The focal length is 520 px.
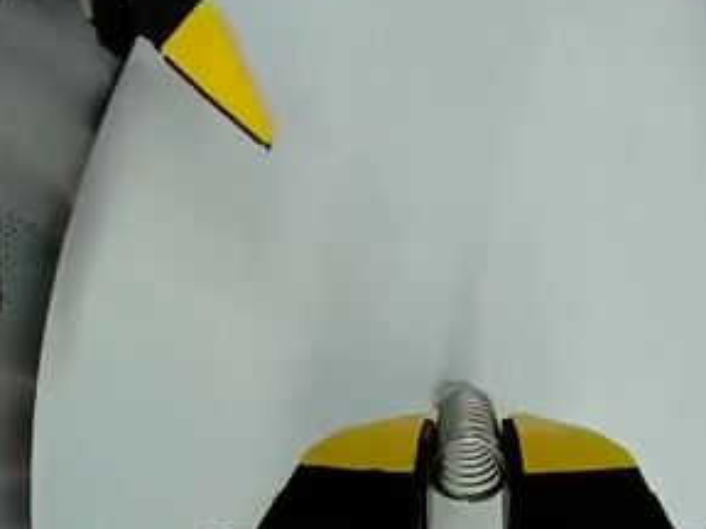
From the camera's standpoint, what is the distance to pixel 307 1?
0.27 metres

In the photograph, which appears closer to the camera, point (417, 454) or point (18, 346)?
point (417, 454)

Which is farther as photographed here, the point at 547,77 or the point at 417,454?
the point at 547,77

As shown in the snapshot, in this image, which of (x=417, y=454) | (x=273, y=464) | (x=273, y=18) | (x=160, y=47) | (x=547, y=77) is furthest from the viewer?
(x=273, y=18)

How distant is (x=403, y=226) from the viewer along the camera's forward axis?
0.23 metres

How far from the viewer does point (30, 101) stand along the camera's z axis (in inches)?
9.20

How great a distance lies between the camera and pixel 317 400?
0.22m

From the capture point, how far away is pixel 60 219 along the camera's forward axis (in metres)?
0.26

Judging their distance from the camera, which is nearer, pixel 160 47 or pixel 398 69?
pixel 160 47

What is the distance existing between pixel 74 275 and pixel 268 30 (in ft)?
0.55

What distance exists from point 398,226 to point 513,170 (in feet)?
0.20

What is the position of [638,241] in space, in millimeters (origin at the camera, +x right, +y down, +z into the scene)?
(131, -8, 214)

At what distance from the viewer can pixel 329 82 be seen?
0.25m

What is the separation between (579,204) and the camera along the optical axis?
22.2 cm

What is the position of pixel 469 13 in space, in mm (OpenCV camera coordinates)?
(60, -136, 253)

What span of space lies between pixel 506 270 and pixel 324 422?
4.02 inches

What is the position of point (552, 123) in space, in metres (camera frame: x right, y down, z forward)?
(0.096, -0.068, 0.233)

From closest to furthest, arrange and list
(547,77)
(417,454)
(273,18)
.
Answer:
(417,454) → (547,77) → (273,18)

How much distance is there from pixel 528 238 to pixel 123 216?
7.74 inches

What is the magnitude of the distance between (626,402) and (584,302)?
5.0 cm

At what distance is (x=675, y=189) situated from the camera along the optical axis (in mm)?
217

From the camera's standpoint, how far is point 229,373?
0.22 m

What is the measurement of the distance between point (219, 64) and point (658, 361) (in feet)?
0.70
